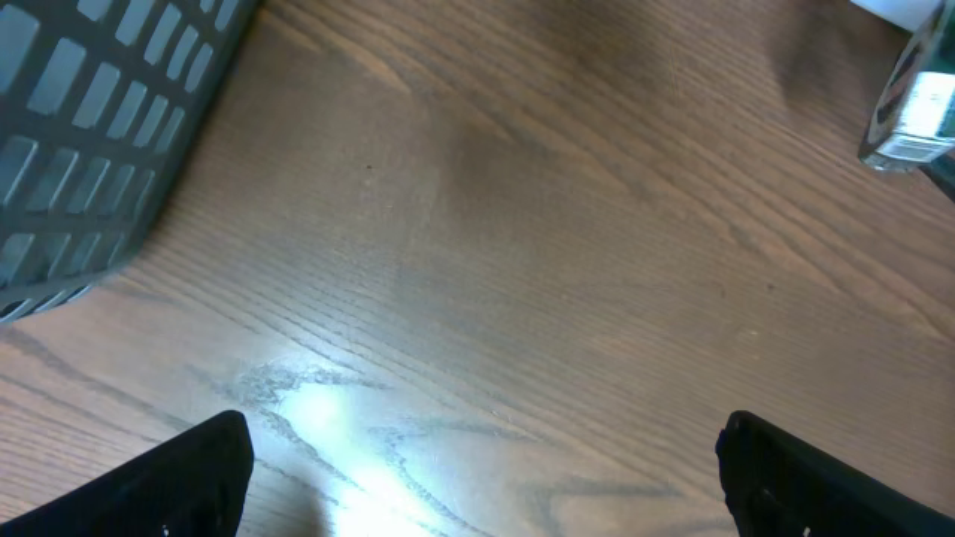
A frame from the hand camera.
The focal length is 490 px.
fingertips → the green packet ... 8.8 inches
